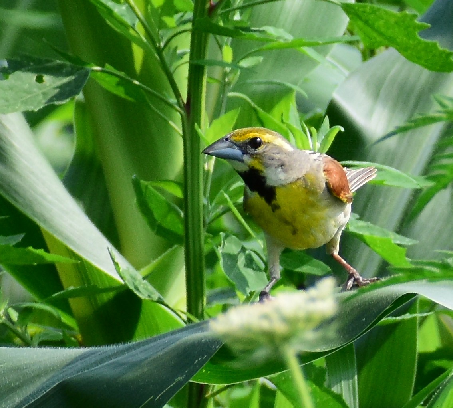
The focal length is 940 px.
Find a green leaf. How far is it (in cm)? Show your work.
Position in the image: (307, 42)
Endpoints: (253, 51), (358, 38)
Apparent size = sqrt((358 - 253)^2 + (51 - 38)^2) = 106 px
Real size: about 5.0 cm
Distance = focal length * real size / apparent size = 940 * 5.0 / 106 = 44.3 cm
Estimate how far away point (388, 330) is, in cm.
58.6
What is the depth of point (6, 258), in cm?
46.3
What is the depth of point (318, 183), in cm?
58.5
